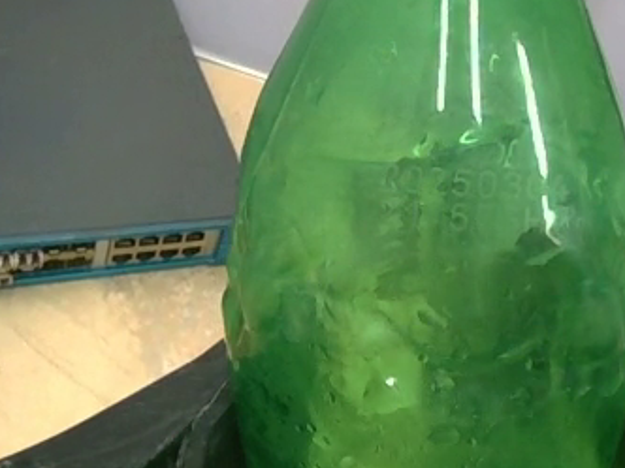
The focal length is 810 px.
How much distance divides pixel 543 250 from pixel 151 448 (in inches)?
1.69

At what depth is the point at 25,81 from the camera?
1.859ft

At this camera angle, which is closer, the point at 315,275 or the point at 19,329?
the point at 315,275

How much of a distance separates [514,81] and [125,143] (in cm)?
49.8

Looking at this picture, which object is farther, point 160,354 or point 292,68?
point 160,354

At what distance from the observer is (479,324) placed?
79mm

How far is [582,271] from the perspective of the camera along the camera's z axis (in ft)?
0.262

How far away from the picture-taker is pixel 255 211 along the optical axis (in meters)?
0.090

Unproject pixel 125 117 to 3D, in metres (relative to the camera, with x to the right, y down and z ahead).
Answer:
(-0.120, -0.078, 0.570)

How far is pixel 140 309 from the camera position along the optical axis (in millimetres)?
525

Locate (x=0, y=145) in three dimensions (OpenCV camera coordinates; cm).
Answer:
(-18.0, -5.4, 52.5)

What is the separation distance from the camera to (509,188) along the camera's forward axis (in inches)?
3.06

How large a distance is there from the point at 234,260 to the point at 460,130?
0.106 ft

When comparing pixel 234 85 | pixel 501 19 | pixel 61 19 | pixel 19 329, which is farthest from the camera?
pixel 234 85

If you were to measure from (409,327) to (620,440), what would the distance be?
3.0 cm

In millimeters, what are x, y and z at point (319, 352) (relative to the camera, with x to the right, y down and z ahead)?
(1, 12, 85)

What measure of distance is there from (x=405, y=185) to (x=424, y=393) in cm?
2.1

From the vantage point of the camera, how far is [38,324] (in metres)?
0.502

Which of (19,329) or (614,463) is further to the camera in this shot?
(19,329)

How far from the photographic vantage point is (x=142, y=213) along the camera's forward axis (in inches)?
20.40

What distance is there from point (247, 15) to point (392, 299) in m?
0.694

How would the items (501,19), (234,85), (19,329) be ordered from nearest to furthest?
(501,19) → (19,329) → (234,85)

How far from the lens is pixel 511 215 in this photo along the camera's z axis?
0.255ft
